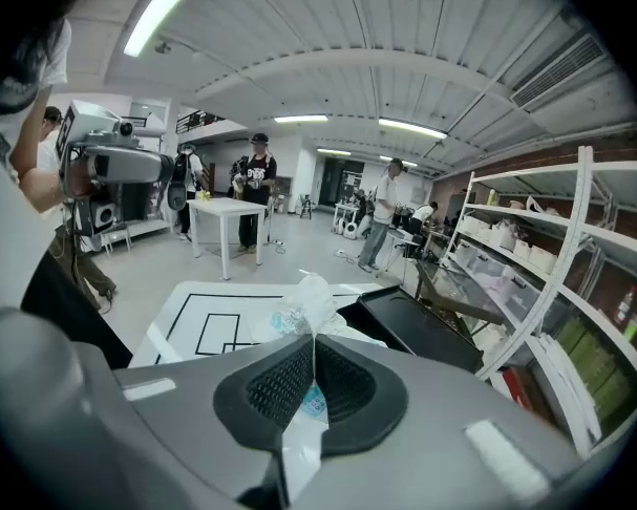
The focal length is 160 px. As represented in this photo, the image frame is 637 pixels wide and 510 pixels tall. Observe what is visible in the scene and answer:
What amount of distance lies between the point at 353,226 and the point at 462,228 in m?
2.398

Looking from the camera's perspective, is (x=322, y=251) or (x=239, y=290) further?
(x=322, y=251)

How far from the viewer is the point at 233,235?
2.618 m

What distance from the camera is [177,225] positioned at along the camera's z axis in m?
2.684

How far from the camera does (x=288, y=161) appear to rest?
15.050 ft

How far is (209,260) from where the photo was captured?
6.025 feet

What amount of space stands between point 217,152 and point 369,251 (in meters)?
6.466

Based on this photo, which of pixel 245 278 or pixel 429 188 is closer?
pixel 245 278

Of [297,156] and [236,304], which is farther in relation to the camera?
[297,156]

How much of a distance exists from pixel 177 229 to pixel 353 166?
5387 mm

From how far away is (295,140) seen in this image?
14.138 feet

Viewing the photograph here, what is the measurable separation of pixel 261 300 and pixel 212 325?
0.404ft

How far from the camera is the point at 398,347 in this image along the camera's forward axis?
0.231 metres

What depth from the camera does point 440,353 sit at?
20.6 cm

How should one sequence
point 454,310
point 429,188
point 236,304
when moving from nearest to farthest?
point 236,304
point 454,310
point 429,188

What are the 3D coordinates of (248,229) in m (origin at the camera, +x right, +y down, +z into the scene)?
(-1.012, -0.370, 2.153)

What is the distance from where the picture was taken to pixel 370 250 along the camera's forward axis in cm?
243.5

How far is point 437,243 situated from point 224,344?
4712 mm

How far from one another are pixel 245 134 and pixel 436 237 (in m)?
6.735

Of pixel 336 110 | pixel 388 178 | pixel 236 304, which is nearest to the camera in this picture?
pixel 236 304

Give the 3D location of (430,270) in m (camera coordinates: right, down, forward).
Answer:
(0.942, 0.129, 1.175)

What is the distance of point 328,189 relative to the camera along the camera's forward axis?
5.499 m

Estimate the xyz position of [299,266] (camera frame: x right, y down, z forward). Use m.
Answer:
(-0.264, 0.155, 2.196)
